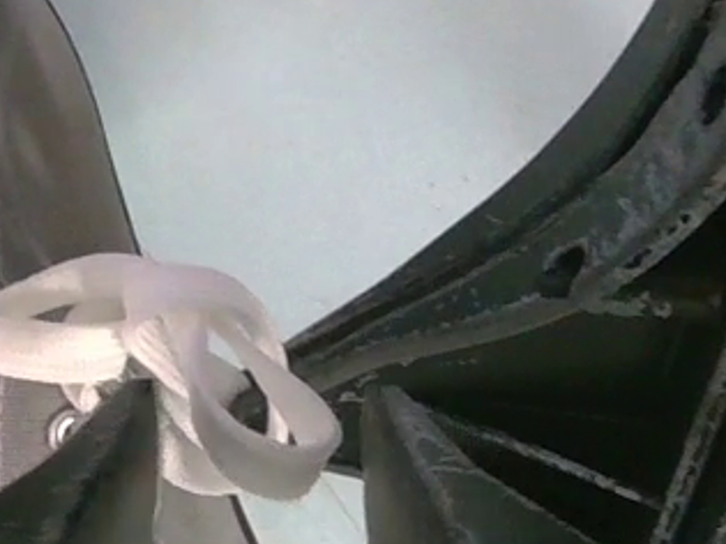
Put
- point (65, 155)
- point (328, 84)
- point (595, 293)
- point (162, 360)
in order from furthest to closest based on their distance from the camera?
1. point (328, 84)
2. point (65, 155)
3. point (162, 360)
4. point (595, 293)

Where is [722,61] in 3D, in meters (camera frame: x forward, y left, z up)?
(0.125, -0.043, 0.026)

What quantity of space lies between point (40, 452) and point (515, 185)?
0.09 meters

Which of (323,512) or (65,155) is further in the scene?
(323,512)

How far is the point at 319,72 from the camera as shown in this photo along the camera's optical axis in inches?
10.63

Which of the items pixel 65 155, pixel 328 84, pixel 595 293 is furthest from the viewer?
pixel 328 84

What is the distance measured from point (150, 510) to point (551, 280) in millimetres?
65

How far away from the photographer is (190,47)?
247mm

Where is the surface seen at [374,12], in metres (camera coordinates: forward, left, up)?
(0.279, -0.002, 0.072)

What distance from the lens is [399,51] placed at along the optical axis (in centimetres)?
28.5

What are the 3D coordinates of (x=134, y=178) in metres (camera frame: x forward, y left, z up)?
(0.241, 0.057, 0.023)

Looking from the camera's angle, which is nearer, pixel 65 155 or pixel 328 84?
pixel 65 155

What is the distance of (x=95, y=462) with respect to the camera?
107mm

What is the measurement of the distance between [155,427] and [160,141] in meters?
0.12

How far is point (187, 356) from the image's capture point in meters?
0.16

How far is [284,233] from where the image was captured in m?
0.27

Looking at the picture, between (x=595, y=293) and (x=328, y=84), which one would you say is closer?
(x=595, y=293)

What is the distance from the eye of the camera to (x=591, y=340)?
154mm

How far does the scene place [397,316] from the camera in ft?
0.55

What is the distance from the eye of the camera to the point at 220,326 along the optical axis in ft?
0.55

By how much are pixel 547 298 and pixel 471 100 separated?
0.544 ft

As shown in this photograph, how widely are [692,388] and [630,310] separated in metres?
0.02

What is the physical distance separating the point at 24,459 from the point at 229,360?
4.0 cm
